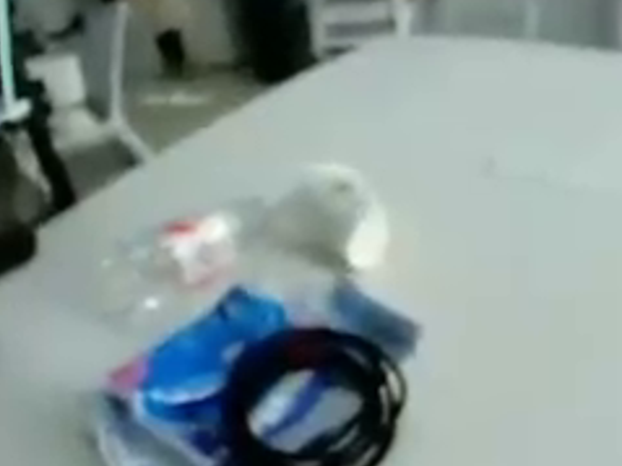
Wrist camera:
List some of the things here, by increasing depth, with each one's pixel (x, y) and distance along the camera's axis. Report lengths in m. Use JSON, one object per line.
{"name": "white paper cup", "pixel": [331, 214], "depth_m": 0.423}
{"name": "clear plastic bottle", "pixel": [175, 269], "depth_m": 0.472}
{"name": "white chair", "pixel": [102, 45], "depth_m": 1.548}

